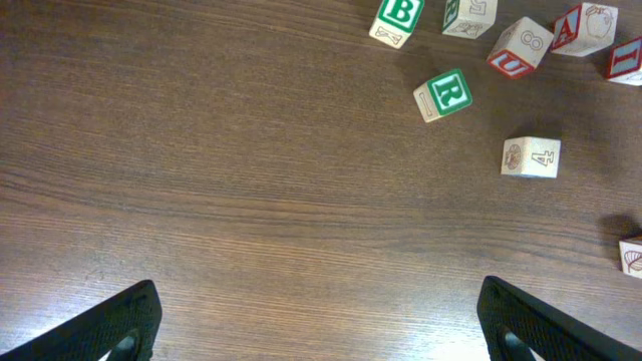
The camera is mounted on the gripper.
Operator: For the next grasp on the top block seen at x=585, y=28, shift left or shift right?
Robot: Right
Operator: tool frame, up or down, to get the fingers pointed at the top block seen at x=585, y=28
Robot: Up
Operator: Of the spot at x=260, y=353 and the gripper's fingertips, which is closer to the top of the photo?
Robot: The gripper's fingertips
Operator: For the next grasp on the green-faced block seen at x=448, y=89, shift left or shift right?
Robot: Right
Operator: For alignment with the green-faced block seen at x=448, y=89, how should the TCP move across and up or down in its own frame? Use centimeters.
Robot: Right: 9.9 centimeters, then up: 2.5 centimeters
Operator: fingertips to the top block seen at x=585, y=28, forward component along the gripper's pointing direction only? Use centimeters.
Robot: ~21.6 centimeters
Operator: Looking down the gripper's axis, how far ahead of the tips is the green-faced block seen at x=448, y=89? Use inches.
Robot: ~7.4 inches
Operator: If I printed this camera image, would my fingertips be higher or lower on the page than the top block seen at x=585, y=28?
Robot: Lower
